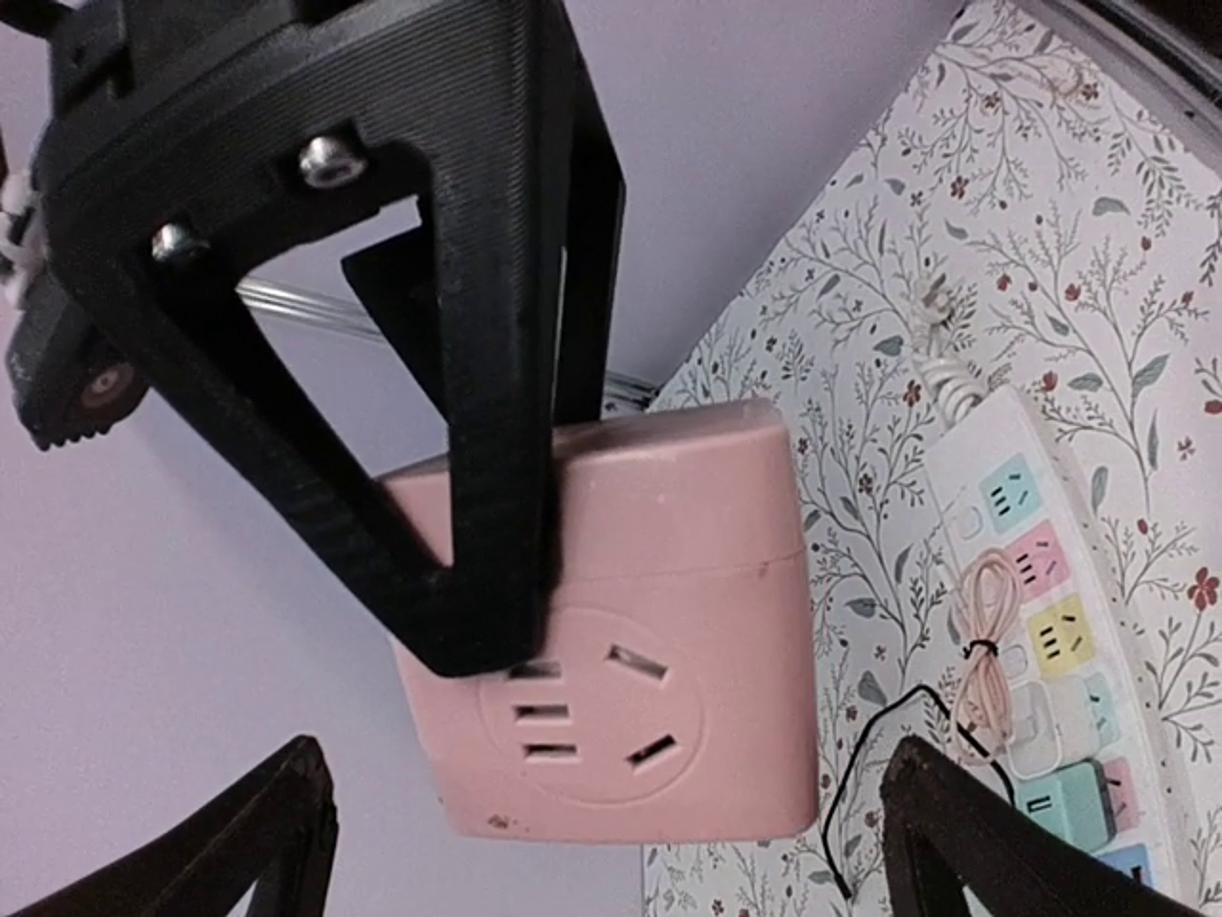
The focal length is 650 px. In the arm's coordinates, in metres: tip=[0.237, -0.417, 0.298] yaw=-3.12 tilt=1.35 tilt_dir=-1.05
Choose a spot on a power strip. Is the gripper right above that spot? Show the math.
Power strip: at (1096, 774)
Where the gripper would land: (606, 785)
Gap right in the image: about -0.037 m (measured in the arm's xy plane; from this camera angle, the point appears right of the landing spot)
Gap up in the image: about -0.011 m
Image right, in the arm's axes = (cos(yaw), sin(yaw)) = (cos(-3.12), sin(-3.12)) = (-1.000, -0.022)
Image up, in the arm's axes = (-sin(yaw), cos(yaw)) = (0.022, -1.000)
Move = gap right * image right + gap up * image up = -0.037 * (-1.000, -0.022) + (-0.011) * (0.022, -1.000) = (0.037, 0.012) m
Target = tip + move = (0.237, -0.417) + (0.037, 0.012) = (0.274, -0.405) m
Length of the move = sqrt(0.037^2 + 0.012^2) = 0.039 m
Lined up (within 0.02 m)? 0.039 >= 0.02, so no
